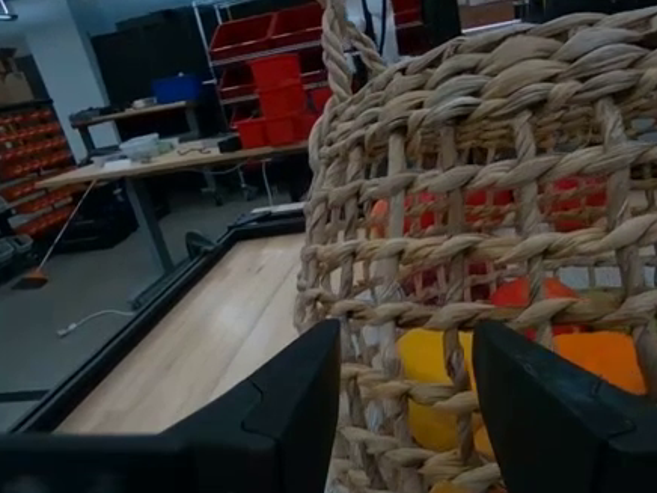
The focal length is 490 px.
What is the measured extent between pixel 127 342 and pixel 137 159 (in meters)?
2.676

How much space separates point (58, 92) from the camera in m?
5.041

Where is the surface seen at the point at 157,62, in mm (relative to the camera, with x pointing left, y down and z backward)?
(1609, -1741, -4815)

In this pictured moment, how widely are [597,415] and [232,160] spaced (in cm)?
246.0

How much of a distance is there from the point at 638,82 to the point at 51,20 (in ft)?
19.257

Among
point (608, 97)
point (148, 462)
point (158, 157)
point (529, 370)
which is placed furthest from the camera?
point (158, 157)

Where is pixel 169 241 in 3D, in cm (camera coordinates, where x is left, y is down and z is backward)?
(118.9, -3.2, -379.5)

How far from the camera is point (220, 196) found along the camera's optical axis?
475.7 cm

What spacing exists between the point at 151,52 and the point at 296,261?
479.9cm

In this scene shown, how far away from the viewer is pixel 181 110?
179.30 inches

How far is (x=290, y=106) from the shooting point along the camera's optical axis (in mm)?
2303

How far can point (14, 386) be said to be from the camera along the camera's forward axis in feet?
7.866

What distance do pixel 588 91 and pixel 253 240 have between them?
715 mm

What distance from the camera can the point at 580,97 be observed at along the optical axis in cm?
12.8

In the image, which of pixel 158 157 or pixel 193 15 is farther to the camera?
pixel 193 15

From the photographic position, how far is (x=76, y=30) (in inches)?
192.54

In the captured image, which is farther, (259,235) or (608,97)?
(259,235)

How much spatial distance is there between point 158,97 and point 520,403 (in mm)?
4865

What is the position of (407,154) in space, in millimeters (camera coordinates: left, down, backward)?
(-26, -30, -158)

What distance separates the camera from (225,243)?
0.790 meters

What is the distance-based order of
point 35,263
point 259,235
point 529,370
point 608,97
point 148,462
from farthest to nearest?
point 35,263 > point 259,235 > point 608,97 > point 529,370 > point 148,462

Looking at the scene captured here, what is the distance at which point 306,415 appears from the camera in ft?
0.236

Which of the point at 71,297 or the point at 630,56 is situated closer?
the point at 630,56
